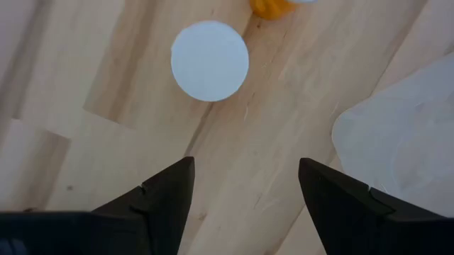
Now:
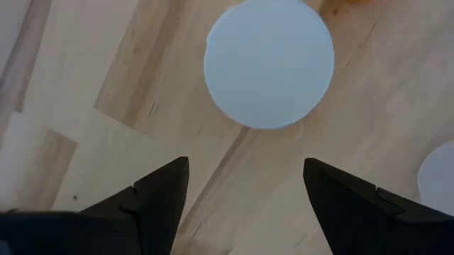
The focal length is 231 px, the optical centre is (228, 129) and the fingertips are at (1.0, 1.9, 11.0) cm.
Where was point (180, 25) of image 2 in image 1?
[150, 41]
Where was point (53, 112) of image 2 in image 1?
[48, 116]
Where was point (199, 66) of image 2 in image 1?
[168, 68]
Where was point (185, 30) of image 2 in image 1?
[153, 44]
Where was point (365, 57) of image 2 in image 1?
[283, 55]
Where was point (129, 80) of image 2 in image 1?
[112, 84]
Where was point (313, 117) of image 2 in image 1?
[254, 103]
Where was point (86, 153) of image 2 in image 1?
[78, 148]
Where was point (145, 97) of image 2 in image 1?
[126, 96]
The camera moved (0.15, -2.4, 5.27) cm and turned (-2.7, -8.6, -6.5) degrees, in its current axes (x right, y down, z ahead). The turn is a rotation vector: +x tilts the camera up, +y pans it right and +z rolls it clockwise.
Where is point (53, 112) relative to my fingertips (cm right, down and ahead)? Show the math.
Match in image 1: (48, 116)
Lens distortion: small
With the camera's turn undone = (48, 116) rotated by (2.7, 8.6, 6.5) degrees = (100, 90)
Disparity in x = 100 - 53 = 47 px
Pixels from centre = 100 - 228 = -128 px
Depth = (focal length * move right - pixels from centre * move ahead) / disparity = (231 * 0.15 - (-128) * 5.27) / 47 = (34.65 - (-674.56)) / 47 = 709.21 / 47 = 15.1 cm
Right of the camera ≈ -11.6 cm
Down from the camera ≈ -1.1 cm
Offset = (right, down, depth) - fingertips = (-11.6, -1.1, 15.1) - (1.0, 1.9, 11.0) = (-12.6, -3.0, 4.1) cm
Would closing now pinch that exact spot? no
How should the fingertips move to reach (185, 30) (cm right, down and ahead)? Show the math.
Match in image 1: (153, 44)
Lens distortion: small
With the camera's turn undone = (153, 44) rotated by (2.7, 8.6, 6.5) degrees = (199, 29)
Disparity in x = 199 - 185 = 14 px
Pixels from centre = 199 - 228 = -29 px
Depth = (focal length * move right - pixels from centre * move ahead) / disparity = (231 * 0.15 - (-29) * 5.27) / 14 = (34.65 - (-152.83)) / 14 = 187.48 / 14 = 13.4 cm
Right of the camera = (x - centre x) * depth / focal length = (185 - 228) * 13.4 / 231 = -2.5 cm
Down from the camera = (y - centre y) * depth / focal length = (30 - 129) * 13.4 / 231 = -5.7 cm
Offset = (right, down, depth) - fingertips = (-2.5, -5.7, 13.4) - (1.0, 1.9, 11.0) = (-3.5, -7.6, 2.4) cm
Would closing now pinch that exact spot? no
